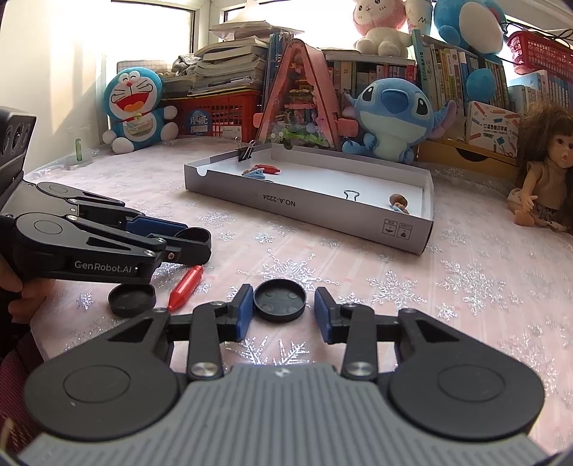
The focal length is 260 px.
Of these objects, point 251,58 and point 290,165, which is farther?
point 251,58

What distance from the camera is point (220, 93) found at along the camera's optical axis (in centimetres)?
59.5

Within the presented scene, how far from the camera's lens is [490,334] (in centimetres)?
13.2

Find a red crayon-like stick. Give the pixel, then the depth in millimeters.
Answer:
(186,283), 164 millimeters

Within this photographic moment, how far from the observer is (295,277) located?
0.627ft

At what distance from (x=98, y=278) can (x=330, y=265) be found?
0.535 ft

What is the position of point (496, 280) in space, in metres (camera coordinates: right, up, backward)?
(0.194, -0.048, -0.182)

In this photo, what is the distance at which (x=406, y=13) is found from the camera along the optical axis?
0.435 metres

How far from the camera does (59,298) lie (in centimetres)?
14.3

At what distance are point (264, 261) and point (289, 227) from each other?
0.196ft

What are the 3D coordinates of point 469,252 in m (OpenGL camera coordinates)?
(0.191, -0.025, -0.225)

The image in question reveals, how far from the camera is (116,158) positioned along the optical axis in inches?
21.24

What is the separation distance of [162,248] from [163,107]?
2.199ft

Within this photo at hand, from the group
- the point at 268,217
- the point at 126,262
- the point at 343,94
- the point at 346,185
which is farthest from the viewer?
the point at 343,94

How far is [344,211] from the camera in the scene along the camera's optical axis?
0.242 meters

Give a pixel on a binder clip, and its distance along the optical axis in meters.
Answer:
(245,150), 0.427 meters

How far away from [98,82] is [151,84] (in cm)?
16.5

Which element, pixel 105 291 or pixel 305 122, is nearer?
pixel 105 291

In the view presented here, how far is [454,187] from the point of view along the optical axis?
0.411 m
